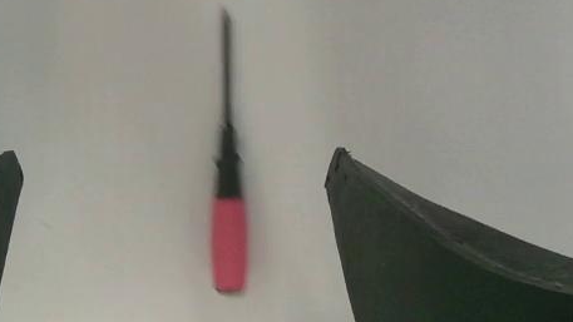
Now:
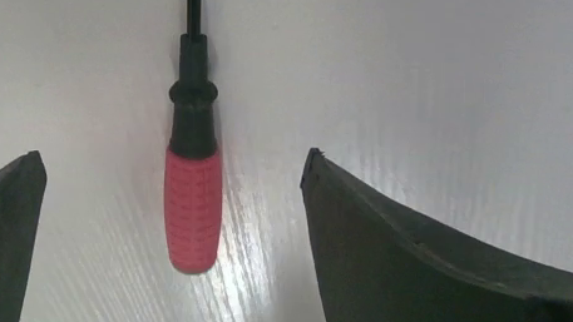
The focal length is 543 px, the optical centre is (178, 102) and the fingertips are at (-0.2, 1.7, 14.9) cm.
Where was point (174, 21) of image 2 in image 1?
[213, 121]
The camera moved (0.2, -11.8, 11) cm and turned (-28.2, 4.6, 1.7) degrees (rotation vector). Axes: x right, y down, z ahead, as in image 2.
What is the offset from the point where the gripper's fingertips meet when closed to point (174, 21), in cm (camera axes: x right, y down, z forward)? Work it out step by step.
Match in image 1: (213, 121)
Lens distortion: small
Without the rotation = (213, 121) rotated by (28.2, -4.6, -1.7) degrees = (166, -166)
Shift in y = -166 − 21 = -187 px
Pixels from centre = -166 − 102 = -268 px
Depth = (focal length × move down − pixels from centre × move ahead) / shift = (543 × (-11.8) − (-268) × 11) / (-187) = (-6407.4 − (-2948)) / (-187) = -3459.4 / (-187) = 18.5 cm
Right of the camera = (x − centre x) × depth / focal length = (174 − 178) × 18.5 / 543 = -0.1 cm
Down from the camera = (y − centre y) × depth / focal length = (21 − 102) × 18.5 / 543 = -2.8 cm
From the fingertips = (right, down, depth) − fingertips = (-0.1, -2.8, 18.5) − (-0.2, 1.7, 14.9) = (0.1, -4.5, 3.6) cm
Would closing now pinch that exact spot? no
